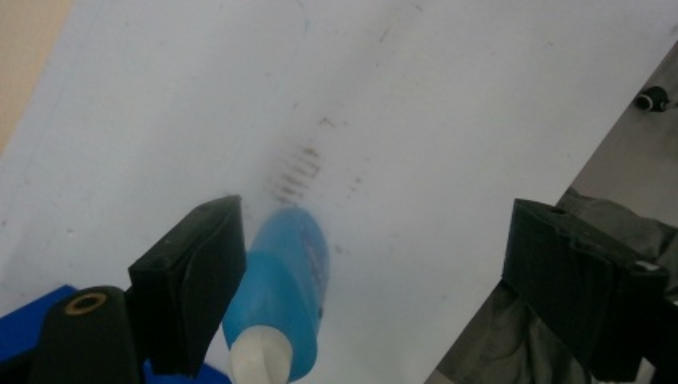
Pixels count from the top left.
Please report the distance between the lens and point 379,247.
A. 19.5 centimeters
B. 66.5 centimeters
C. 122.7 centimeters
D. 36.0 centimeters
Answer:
D. 36.0 centimeters
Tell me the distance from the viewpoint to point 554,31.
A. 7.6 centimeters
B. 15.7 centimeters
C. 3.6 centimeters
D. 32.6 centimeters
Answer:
D. 32.6 centimeters
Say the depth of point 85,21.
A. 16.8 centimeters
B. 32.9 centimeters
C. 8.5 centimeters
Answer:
B. 32.9 centimeters
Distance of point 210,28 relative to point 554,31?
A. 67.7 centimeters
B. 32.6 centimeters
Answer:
B. 32.6 centimeters
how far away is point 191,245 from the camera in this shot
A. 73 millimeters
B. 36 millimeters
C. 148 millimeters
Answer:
A. 73 millimeters
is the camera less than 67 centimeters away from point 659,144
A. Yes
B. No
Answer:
B. No
